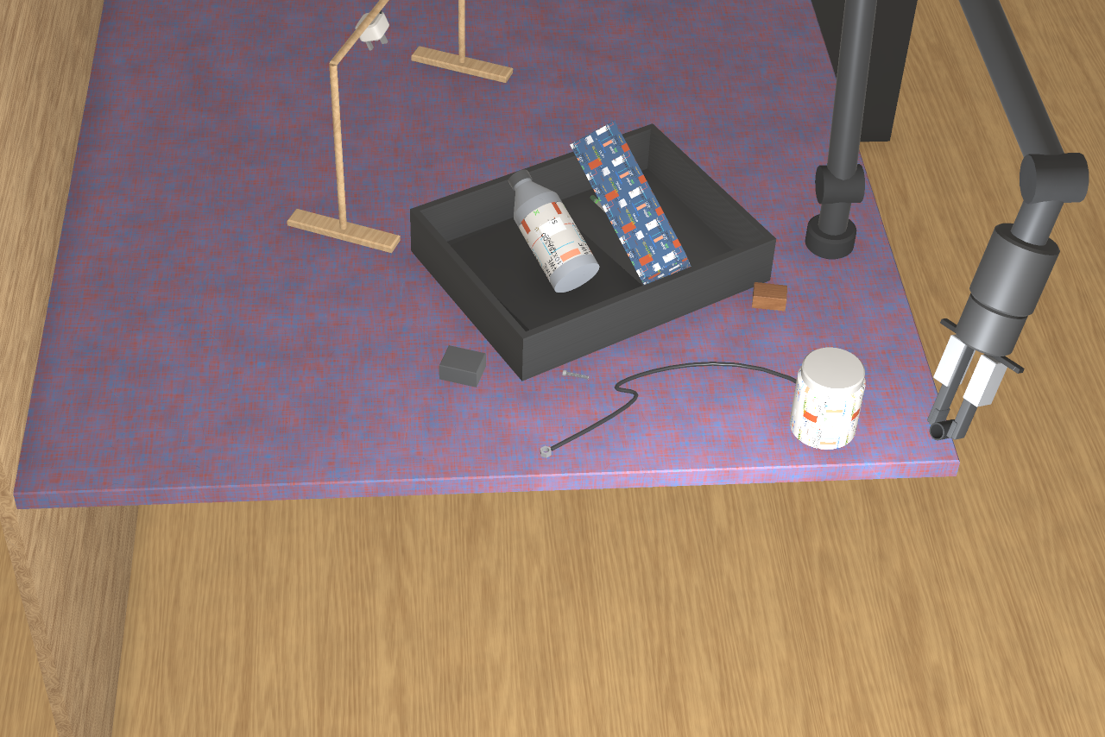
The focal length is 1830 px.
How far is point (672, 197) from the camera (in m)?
2.644
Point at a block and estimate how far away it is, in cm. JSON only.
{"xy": [462, 366], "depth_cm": 234.3}
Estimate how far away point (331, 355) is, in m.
2.387
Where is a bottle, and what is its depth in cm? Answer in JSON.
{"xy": [552, 234], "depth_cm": 240.7}
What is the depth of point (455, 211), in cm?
252.8
